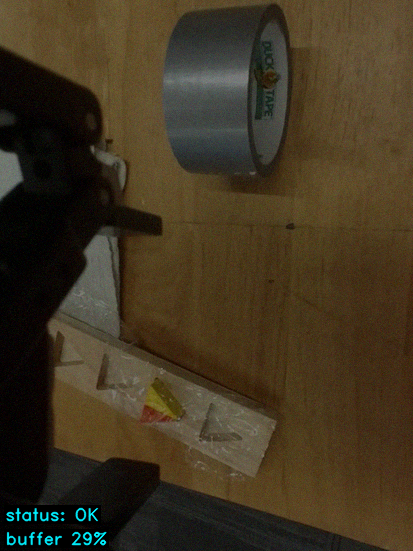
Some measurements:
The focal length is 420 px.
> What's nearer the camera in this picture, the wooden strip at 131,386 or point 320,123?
Of the wooden strip at 131,386 and point 320,123, the lower depth value goes to point 320,123.
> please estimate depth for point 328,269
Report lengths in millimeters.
The distance from the camera to point 328,269 is 290 millimetres.
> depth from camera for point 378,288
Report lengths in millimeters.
By my estimate, point 378,288 is 280 millimetres from the camera.
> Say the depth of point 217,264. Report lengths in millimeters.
The z-distance from the camera to point 217,264 is 322 millimetres.
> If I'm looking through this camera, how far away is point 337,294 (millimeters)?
The picture puts point 337,294 at a depth of 291 millimetres.
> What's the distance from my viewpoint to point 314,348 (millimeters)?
The distance from the camera to point 314,348 is 303 millimetres.
